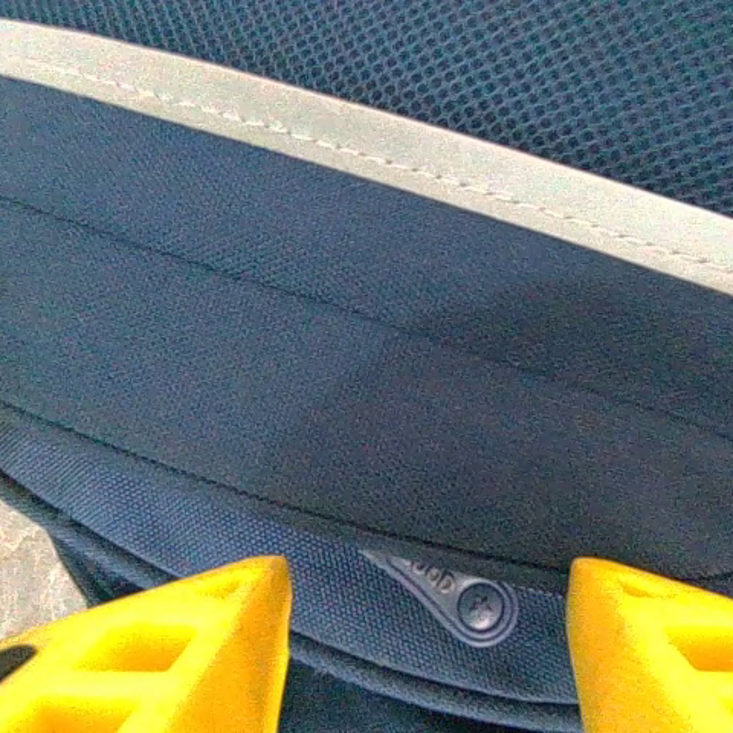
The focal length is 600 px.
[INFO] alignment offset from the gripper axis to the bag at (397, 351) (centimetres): left 0.6, up 2.8
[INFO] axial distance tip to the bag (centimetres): 2.6
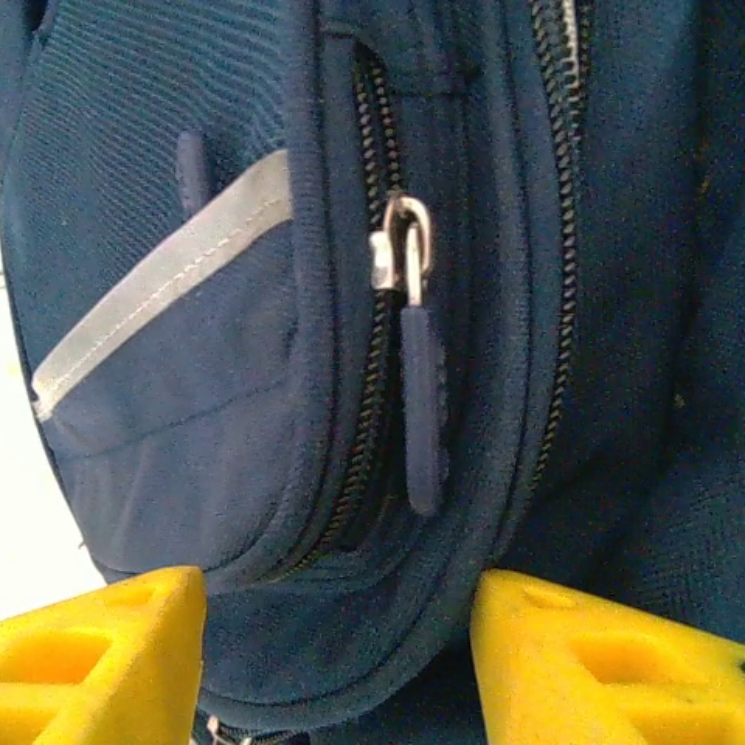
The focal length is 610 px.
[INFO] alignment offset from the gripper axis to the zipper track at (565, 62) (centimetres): right 2.7, up 7.4
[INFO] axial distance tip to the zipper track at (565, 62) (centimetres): 1.4
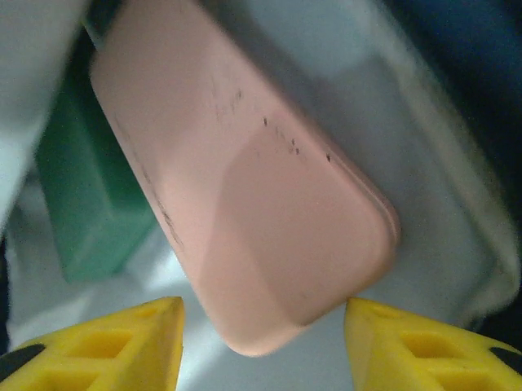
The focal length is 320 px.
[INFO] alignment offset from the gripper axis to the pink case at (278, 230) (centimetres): right 0.4, up 2.2
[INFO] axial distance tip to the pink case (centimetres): 1.1
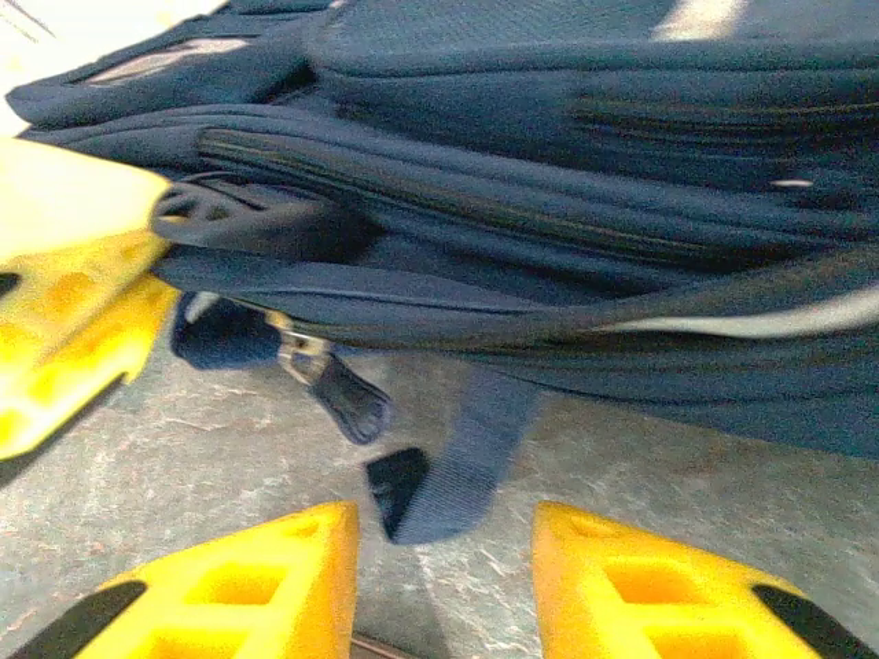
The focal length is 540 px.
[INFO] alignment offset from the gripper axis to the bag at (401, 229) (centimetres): left 1.0, up 3.8
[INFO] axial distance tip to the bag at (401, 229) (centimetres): 5.1
